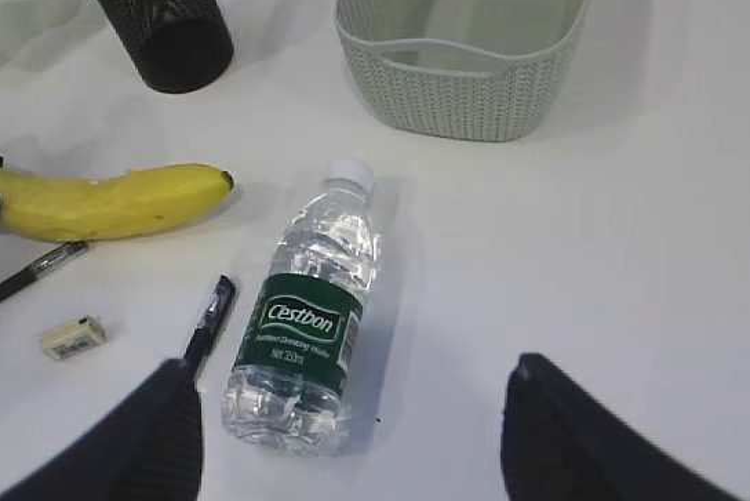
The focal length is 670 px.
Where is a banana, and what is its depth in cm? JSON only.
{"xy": [145, 200], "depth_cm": 44.4}
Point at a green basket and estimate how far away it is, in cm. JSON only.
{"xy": [459, 21], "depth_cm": 52.8}
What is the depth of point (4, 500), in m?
0.076
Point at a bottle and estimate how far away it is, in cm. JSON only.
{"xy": [283, 400], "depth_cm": 33.5}
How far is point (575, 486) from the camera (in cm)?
8.6
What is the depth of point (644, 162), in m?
0.436
